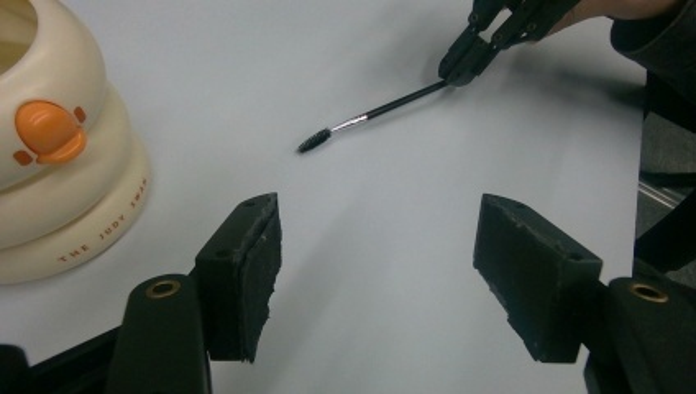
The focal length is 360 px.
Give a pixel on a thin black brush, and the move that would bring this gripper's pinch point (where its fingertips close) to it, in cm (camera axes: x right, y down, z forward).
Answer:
(373, 115), offset (0.9, -6.8, 15.2)

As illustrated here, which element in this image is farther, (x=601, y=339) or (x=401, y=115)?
(x=401, y=115)

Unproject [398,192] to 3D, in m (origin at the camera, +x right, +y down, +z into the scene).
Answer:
(0.034, -0.003, 0.242)

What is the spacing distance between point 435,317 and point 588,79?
0.320 meters

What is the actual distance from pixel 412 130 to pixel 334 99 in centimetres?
6.6

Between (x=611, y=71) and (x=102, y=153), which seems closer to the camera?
(x=102, y=153)

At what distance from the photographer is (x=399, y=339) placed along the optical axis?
191 mm

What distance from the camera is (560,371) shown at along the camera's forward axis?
198mm

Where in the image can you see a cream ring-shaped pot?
[58,140]

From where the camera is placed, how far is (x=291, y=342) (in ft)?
0.590

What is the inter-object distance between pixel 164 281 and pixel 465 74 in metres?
0.270

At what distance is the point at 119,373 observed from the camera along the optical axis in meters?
0.049

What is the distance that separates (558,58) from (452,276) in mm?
299

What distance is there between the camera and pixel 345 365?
179 millimetres

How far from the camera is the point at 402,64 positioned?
318 mm

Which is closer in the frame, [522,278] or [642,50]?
[522,278]

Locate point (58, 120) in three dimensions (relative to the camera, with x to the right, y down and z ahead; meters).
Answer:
(-0.096, -0.025, 0.116)

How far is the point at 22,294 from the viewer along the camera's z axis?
6.60 inches

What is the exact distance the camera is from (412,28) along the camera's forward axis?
0.351 metres
